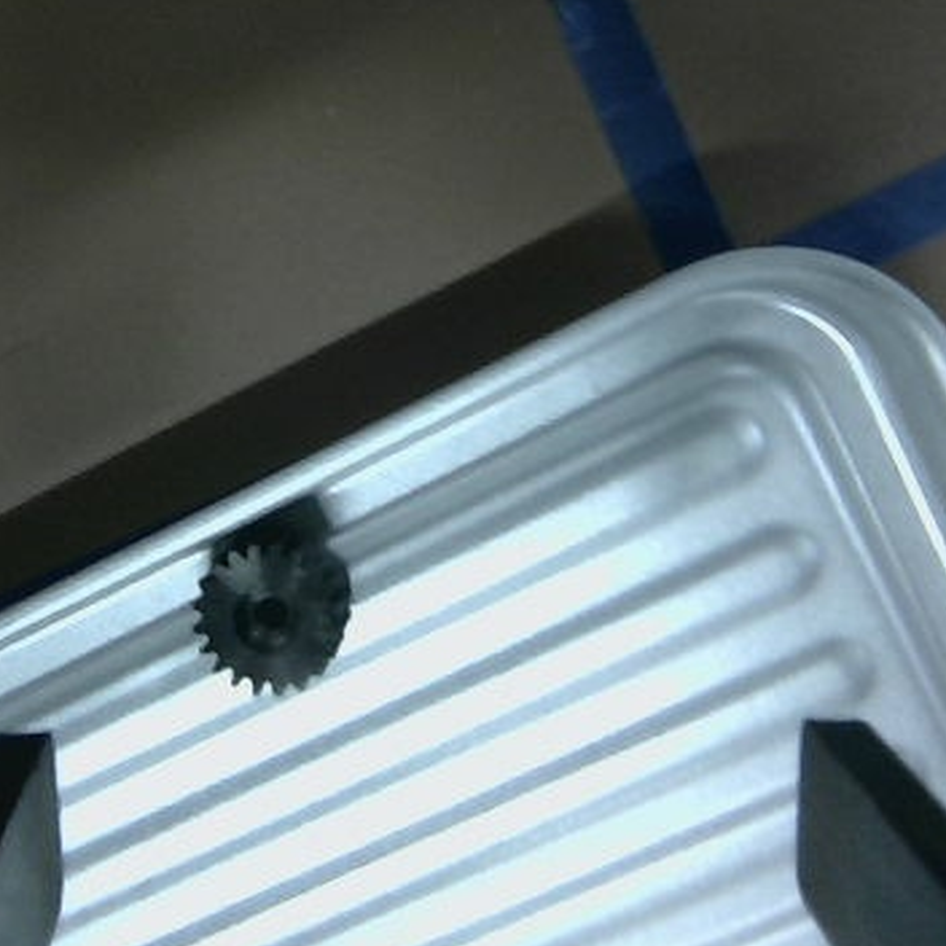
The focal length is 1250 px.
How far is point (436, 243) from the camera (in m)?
0.178
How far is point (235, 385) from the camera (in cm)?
18.4
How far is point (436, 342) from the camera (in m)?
0.182
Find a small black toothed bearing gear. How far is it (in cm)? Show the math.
Position in the image: (272, 606)
Edge pixels: (200, 618), (348, 618)
Span in pixels = 348 − 200 = 148 px
Real span ≈ 2.1 cm
Depth = focal length × real span / span in pixels = 1250 × 2.1 / 148 = 17.7 cm
